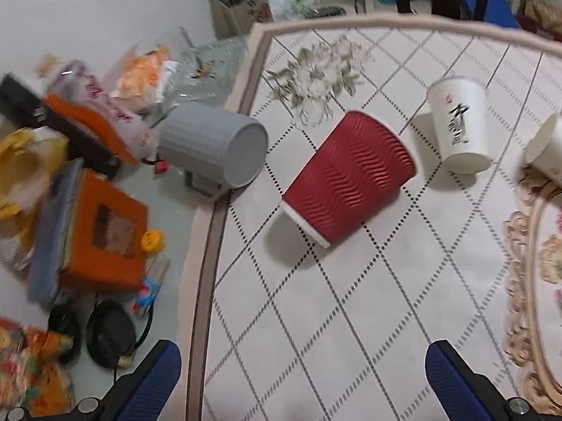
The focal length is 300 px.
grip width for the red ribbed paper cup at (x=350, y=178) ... 7.7 cm.
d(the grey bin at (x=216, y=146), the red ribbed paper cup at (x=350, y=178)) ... 13.0 cm.
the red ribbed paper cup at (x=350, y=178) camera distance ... 23.1 cm.
